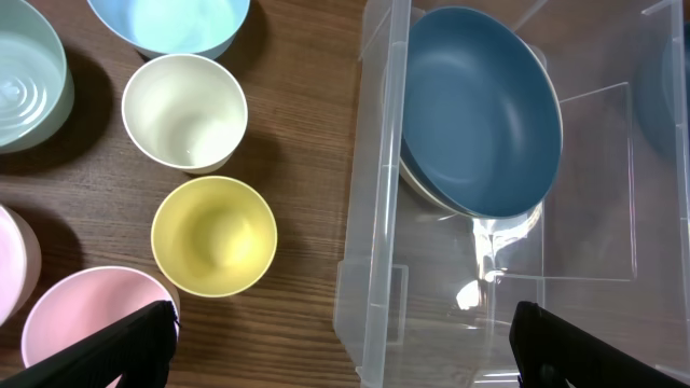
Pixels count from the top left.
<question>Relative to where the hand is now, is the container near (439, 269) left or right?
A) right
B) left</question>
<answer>A)</answer>
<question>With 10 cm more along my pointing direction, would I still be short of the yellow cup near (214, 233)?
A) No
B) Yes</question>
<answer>B)</answer>
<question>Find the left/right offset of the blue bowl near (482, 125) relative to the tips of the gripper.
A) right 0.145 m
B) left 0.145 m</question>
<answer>A)</answer>
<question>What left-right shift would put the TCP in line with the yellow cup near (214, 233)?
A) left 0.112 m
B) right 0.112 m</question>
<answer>A)</answer>
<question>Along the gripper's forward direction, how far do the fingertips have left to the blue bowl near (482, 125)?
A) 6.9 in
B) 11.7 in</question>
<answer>B)</answer>
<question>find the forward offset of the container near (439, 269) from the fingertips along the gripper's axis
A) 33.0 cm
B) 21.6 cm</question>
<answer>B)</answer>
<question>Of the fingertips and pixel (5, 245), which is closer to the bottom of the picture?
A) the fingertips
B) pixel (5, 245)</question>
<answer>A)</answer>
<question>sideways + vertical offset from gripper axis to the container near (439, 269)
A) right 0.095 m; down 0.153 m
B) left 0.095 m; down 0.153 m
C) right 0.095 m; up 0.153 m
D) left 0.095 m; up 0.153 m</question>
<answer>A)</answer>
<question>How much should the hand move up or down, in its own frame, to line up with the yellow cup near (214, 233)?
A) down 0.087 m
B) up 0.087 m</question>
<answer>A)</answer>
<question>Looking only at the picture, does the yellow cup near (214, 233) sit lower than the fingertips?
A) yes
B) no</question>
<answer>B)</answer>
